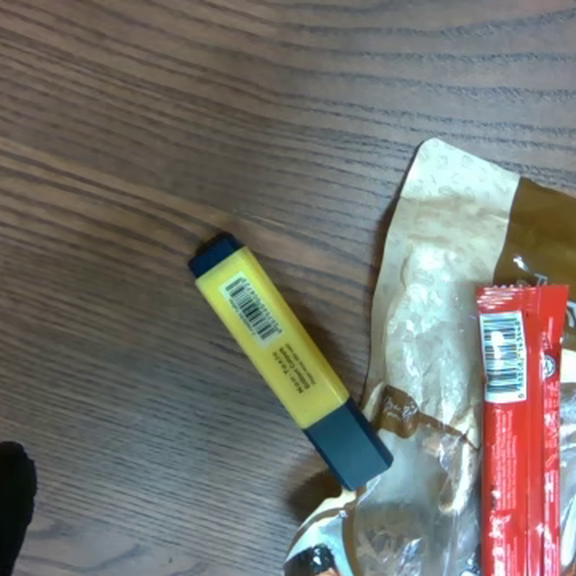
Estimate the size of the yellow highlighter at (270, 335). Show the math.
Actual size ≈ 11.8 cm
Edges: (206, 244), (370, 478)
Size in the image = √((370 - 206)² + (478 - 244)²) = 286 px
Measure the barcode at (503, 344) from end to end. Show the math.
Actual size ≈ 3.2 cm
Edges: (501, 314), (507, 400)
Size in the image = √((507 - 501)² + (400 - 314)²) = 86 px
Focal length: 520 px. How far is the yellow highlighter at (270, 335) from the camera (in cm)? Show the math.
Distance = focal length · actual size / size in the image = 520 · 11.8 / 286 = 21.5 cm
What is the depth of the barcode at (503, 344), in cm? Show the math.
Distance = focal length · actual size / size in the image = 520 · 3.2 / 86 = 19.3 cm
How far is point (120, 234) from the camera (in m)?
0.216
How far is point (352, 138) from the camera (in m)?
0.211
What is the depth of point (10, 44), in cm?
20.1
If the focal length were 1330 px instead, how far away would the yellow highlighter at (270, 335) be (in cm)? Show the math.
Distance = focal length · actual size / size in the image = 1330 · 11.8 / 286 = 54.9 cm
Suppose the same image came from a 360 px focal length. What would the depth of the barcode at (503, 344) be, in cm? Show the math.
Distance = focal length · actual size / size in the image = 360 · 3.2 / 86 = 13.4 cm
